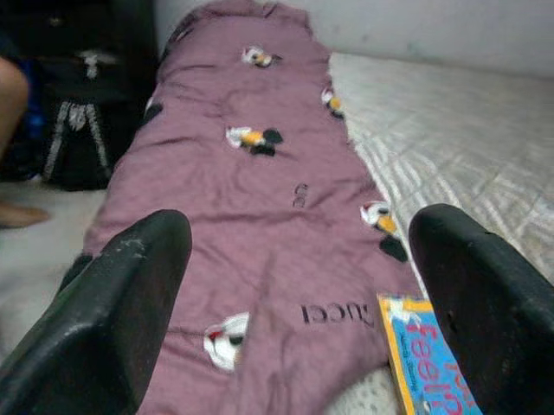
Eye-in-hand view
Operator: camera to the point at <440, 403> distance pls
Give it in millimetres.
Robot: 365 mm
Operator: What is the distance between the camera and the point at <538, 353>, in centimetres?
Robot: 5.6 cm
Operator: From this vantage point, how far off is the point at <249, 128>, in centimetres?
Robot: 74.2 cm
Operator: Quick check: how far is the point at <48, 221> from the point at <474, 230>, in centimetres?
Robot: 111.7 cm
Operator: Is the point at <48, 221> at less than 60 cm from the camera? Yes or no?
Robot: no
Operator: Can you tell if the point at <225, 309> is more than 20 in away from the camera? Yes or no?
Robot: no
